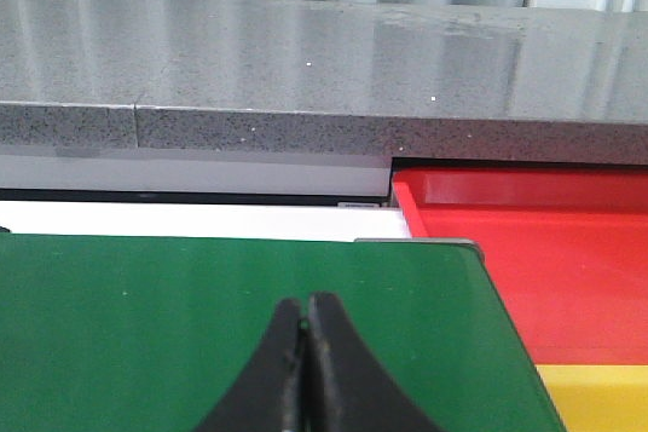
To turn away from the red tray at (547, 254), should the wrist camera pan left or right?
(1) left
(2) right
1
After a horizontal flip (left swapped with right), which half of the image would the part of the yellow tray at (631, 412) be in, right or left?
(1) left
(2) right
1
Suppose a robot must pull the yellow tray at (631, 412), not push it, so it ends up further off-centre in the image. Which side of the yellow tray at (631, 412) should the gripper hold, right or left?
(1) right
(2) left
1
What sign is the red tray at (547, 254)'s horizontal offset from centre if leftward counts as positive, positive or negative?
(1) positive
(2) negative
2
